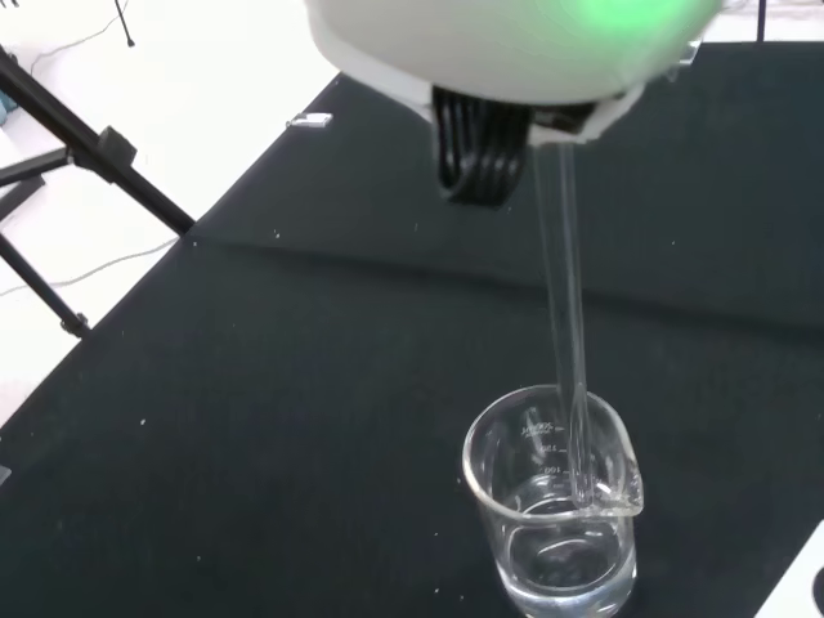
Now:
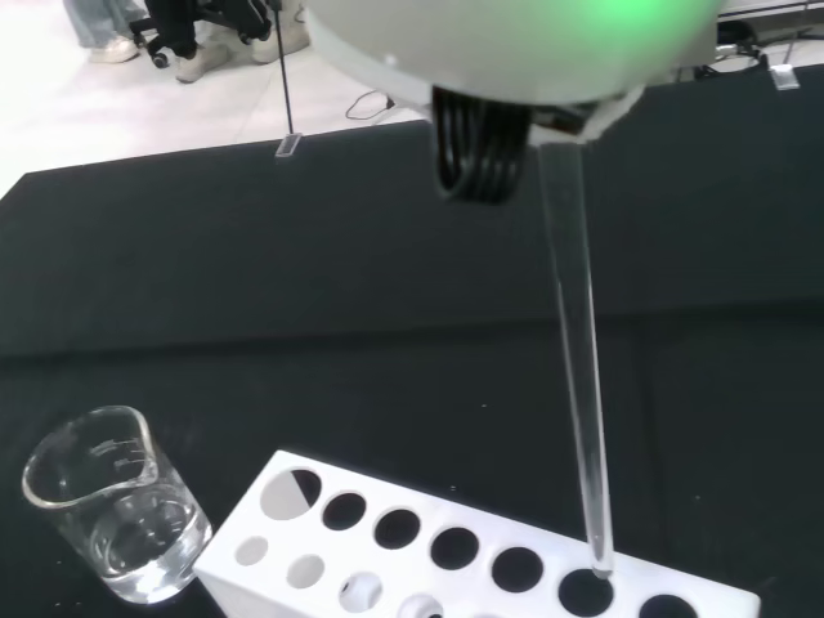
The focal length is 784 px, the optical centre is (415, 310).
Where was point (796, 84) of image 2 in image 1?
out of view
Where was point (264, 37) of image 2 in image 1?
out of view
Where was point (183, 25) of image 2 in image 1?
out of view
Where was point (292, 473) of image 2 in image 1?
out of view
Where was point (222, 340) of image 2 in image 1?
[620, 295]
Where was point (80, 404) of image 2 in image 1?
[449, 338]
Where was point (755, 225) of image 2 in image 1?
out of view
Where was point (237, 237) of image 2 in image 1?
[628, 164]
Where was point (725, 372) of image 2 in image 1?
out of view
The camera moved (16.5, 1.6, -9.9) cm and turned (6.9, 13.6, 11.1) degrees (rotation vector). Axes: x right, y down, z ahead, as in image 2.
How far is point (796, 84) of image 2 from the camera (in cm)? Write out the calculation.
In image 1: out of view, so can't triangulate
Depth ≈ 73.6 cm
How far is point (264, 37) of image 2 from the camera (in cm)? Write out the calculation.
In image 1: out of view, so can't triangulate
Depth ≈ 287.2 cm
